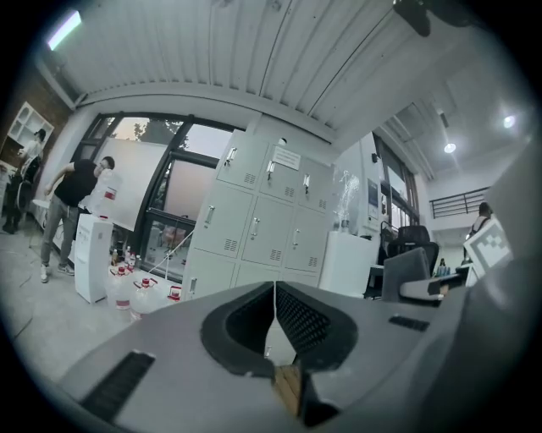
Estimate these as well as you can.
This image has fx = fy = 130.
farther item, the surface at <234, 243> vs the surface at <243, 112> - The surface at <243, 112>
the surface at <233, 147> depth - 2.7 feet
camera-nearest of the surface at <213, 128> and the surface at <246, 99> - The surface at <246, 99>
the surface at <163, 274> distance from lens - 3.9 feet
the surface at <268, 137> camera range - 4.7 feet
